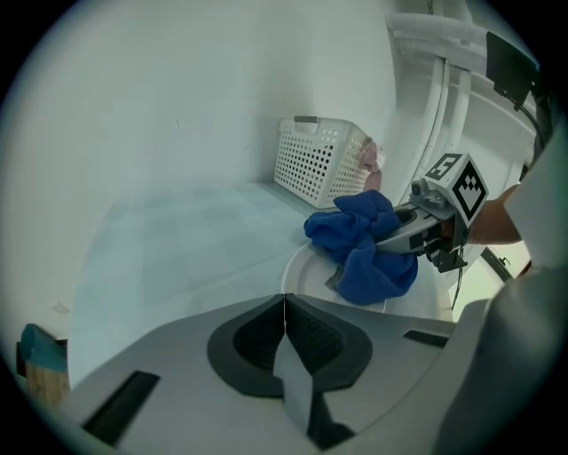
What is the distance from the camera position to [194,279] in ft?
0.431

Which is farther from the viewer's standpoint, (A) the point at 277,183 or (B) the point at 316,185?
(A) the point at 277,183

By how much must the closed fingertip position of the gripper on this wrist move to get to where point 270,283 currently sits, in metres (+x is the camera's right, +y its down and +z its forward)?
(-0.023, 0.013, 0.040)

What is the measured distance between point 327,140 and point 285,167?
0.554ft

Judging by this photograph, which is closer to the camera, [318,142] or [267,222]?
[267,222]

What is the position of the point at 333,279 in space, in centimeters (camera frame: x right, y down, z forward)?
(6.9, 7.2, 17.3)

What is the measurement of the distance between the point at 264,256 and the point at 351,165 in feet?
1.015

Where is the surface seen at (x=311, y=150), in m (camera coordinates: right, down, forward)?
(0.074, -0.199, 0.314)

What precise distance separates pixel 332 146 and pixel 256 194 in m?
0.223

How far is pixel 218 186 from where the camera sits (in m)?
0.354

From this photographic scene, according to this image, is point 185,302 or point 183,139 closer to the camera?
point 185,302

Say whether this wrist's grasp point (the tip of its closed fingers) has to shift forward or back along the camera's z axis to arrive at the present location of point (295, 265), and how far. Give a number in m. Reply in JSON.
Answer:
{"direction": "forward", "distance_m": 0.063}

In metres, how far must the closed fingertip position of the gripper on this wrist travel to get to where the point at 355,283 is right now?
0.087

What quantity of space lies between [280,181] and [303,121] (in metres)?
0.201

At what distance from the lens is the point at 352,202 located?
0.172 metres

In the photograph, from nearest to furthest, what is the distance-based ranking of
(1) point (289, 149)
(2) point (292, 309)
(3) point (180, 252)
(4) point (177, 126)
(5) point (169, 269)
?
(2) point (292, 309)
(5) point (169, 269)
(3) point (180, 252)
(4) point (177, 126)
(1) point (289, 149)

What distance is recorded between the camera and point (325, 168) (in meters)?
0.305

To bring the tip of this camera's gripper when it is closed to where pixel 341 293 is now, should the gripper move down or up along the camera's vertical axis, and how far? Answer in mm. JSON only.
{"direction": "down", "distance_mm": 30}

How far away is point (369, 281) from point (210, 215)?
27.1cm

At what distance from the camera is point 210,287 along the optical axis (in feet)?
0.425

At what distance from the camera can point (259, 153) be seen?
396 mm

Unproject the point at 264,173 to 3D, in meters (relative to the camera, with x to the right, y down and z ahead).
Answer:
(-0.067, -0.189, 0.448)

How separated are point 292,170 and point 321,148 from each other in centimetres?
11.8

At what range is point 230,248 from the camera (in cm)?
18.1

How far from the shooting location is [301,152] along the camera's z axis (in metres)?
0.348

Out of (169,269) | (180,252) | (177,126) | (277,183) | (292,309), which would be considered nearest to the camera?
(292,309)

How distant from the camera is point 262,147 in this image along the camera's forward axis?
15.28 inches
